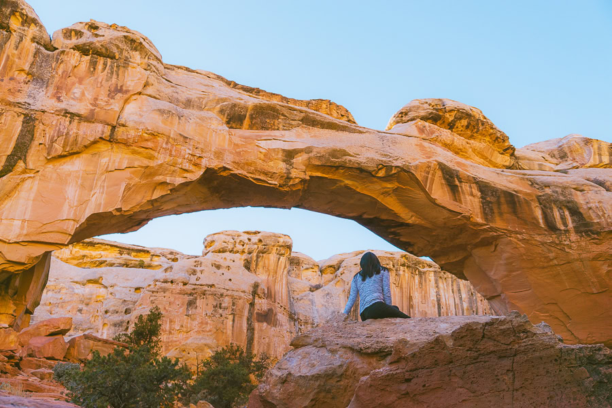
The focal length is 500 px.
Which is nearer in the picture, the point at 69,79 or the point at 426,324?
the point at 426,324

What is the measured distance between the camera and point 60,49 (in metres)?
11.1

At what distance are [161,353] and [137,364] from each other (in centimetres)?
1126

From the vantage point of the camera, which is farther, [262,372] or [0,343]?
[262,372]

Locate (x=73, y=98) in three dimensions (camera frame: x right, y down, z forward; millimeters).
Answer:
(-5037, -2293, 10805)

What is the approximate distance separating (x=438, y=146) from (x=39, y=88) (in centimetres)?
1033

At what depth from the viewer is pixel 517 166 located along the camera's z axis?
17.2m

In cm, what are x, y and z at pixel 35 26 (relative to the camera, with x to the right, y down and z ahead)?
(-602, -393, 1106)

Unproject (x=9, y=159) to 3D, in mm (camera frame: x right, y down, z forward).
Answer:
(-5935, -891, 9961)

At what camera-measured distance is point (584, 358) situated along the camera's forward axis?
402 cm

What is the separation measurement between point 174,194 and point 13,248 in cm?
339

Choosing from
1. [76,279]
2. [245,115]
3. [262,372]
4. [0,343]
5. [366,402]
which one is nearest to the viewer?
[366,402]

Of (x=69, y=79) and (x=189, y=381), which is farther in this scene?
(x=189, y=381)

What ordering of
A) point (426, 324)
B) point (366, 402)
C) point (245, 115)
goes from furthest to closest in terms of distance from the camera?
point (245, 115) > point (426, 324) > point (366, 402)

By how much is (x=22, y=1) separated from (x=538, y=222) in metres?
13.7

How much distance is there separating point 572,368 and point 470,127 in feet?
44.0

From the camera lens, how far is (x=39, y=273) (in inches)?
457

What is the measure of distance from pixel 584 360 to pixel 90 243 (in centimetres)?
2841

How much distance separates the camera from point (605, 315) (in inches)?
512

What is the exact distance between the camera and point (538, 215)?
13422 millimetres

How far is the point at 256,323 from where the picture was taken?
2217 cm

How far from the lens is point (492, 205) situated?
13.5 m

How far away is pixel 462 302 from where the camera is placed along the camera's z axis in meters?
30.0
